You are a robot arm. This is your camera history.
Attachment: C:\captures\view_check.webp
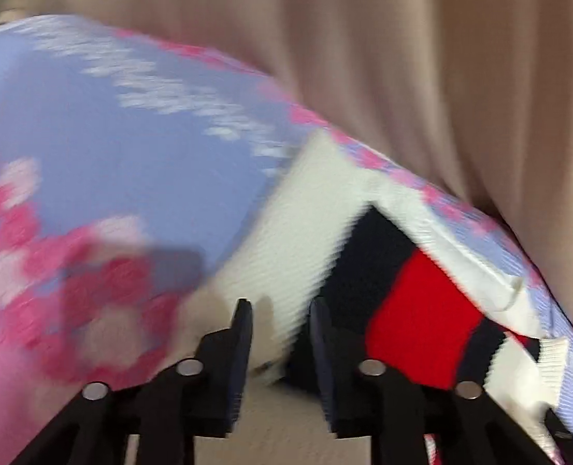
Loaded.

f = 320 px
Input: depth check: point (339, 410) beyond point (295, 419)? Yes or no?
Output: no
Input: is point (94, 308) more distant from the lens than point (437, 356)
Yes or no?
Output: no
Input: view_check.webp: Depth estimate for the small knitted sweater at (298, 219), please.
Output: approximately 211 mm
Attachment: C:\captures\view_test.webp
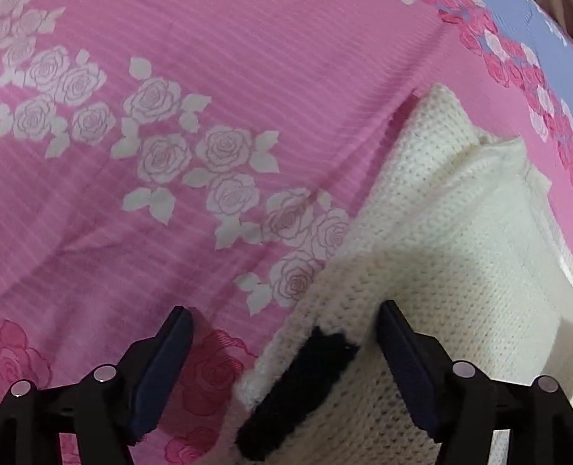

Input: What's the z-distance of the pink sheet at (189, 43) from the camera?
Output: approximately 133 mm
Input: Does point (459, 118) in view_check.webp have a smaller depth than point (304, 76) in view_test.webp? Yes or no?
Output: no
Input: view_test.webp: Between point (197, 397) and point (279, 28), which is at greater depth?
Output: point (279, 28)
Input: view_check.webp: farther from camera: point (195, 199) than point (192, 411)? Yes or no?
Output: yes
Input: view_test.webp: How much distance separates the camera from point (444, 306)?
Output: approximately 126 mm
